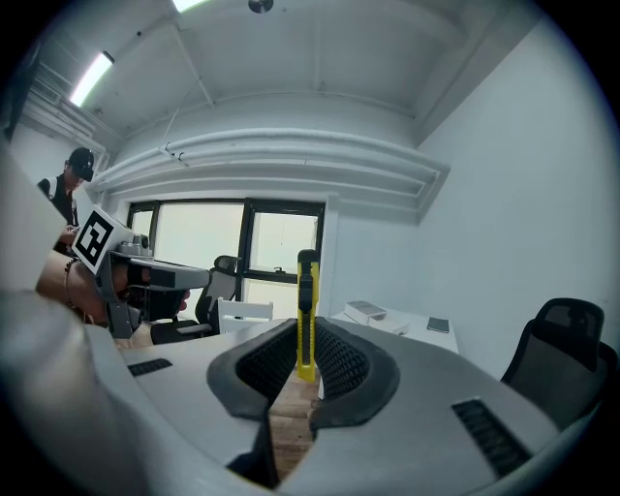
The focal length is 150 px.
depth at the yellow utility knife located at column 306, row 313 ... 10 centimetres
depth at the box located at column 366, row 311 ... 89 centimetres
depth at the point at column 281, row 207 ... 164 centimetres
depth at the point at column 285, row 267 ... 168 centimetres
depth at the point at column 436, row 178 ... 110 centimetres
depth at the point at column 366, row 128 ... 135 centimetres
